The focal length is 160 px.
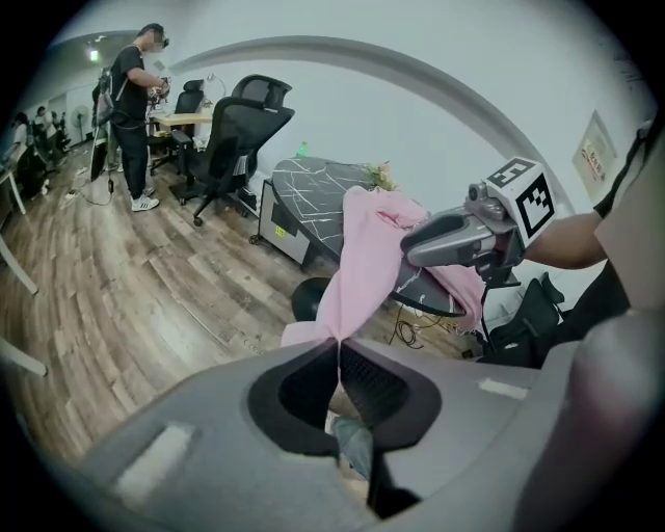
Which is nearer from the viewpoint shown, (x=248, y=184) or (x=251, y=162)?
(x=251, y=162)

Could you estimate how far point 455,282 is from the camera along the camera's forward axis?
286 mm

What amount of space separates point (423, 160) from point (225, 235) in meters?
1.501

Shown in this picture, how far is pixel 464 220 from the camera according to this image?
6.60 inches

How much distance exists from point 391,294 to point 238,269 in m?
0.974

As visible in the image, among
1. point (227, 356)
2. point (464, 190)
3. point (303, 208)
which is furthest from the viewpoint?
point (464, 190)

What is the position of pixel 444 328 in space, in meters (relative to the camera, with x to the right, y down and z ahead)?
(0.942, 0.583, 1.141)

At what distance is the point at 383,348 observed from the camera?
88 millimetres

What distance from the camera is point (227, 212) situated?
46.66 inches

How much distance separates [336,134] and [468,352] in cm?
214.2

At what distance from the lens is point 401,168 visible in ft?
3.136

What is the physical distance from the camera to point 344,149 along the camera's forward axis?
1020mm

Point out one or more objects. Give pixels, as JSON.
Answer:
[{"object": "standing person", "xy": [130, 95]}]

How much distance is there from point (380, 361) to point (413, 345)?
120.5 cm

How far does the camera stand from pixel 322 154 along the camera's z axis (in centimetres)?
109.6

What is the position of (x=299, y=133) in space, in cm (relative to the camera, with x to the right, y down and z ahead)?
(-28.8, -104.2, 105.0)

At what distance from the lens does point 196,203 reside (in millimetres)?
1072

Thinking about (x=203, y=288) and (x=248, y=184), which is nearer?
(x=203, y=288)
